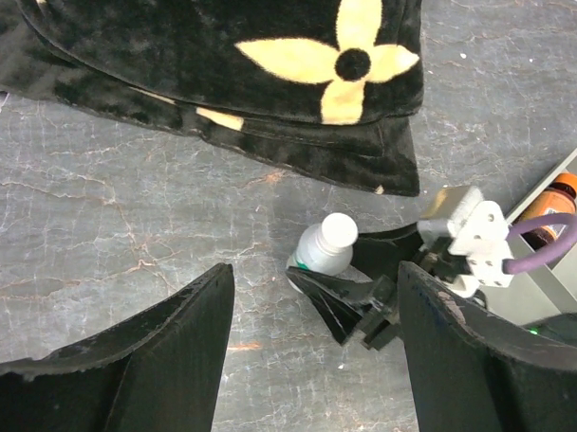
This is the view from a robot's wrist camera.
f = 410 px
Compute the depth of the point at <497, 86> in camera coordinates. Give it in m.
0.492 m
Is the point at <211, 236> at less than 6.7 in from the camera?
no
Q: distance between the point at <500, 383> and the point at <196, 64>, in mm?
337 mm
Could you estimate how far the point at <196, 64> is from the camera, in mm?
344 mm
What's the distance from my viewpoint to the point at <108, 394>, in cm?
6.3 cm
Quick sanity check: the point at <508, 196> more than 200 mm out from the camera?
yes
